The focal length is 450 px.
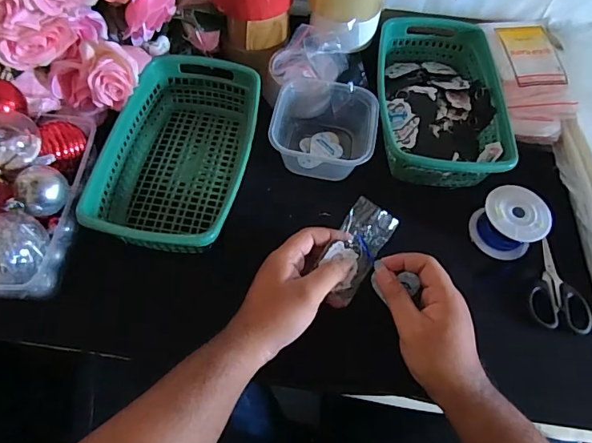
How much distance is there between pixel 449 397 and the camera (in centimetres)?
38.8

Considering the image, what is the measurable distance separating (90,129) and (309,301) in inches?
11.96

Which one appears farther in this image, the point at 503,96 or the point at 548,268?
the point at 503,96

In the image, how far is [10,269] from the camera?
406mm

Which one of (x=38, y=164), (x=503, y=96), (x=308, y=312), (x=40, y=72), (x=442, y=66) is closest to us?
(x=308, y=312)

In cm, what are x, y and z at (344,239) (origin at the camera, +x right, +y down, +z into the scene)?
(4.7, 1.6, 44.5)

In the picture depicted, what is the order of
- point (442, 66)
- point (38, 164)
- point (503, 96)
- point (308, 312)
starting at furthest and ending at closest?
point (442, 66), point (503, 96), point (38, 164), point (308, 312)

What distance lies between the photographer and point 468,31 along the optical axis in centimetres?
60.7

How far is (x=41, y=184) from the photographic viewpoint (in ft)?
1.367

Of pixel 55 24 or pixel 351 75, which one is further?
pixel 351 75

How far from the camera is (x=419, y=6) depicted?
0.633 meters

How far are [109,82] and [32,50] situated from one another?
3.08 inches

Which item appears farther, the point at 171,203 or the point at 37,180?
the point at 171,203

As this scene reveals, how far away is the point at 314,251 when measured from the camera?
0.448m

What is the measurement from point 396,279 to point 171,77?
366 millimetres

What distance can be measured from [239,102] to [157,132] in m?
0.112

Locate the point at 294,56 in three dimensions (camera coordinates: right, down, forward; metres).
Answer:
(-0.003, -0.218, 0.579)

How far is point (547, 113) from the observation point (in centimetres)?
58.0

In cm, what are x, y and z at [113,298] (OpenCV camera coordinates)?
(-25.1, 10.3, 62.8)

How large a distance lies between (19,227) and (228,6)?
0.347m

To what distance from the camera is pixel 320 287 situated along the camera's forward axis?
405mm

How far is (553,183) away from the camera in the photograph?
1.858 feet

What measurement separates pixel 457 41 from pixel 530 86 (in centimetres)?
12.2
